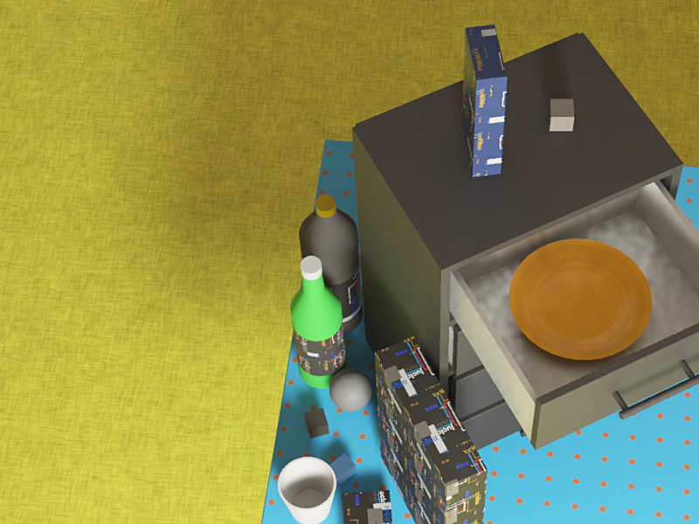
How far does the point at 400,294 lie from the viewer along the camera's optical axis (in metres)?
2.148

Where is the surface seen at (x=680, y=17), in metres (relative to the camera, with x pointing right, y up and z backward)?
(0.774, 0.572, -3.638)

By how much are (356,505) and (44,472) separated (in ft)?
3.208

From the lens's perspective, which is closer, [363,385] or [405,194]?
[405,194]

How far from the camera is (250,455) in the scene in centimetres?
306.9

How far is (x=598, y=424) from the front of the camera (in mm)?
2391

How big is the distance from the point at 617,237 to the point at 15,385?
5.058 feet

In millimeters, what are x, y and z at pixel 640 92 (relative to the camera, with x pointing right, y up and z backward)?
(659, 385, -3523)

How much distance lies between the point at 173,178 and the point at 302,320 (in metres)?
1.232

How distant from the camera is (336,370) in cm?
241.5

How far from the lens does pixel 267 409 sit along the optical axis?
3.123 meters

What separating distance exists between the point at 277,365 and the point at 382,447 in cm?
86.7

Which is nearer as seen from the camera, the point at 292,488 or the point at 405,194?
the point at 405,194

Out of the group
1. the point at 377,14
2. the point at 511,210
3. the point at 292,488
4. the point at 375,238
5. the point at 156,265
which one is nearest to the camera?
the point at 511,210

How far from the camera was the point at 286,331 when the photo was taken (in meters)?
3.220

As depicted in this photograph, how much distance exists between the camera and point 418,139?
201.3 centimetres

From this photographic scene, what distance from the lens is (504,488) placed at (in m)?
2.340
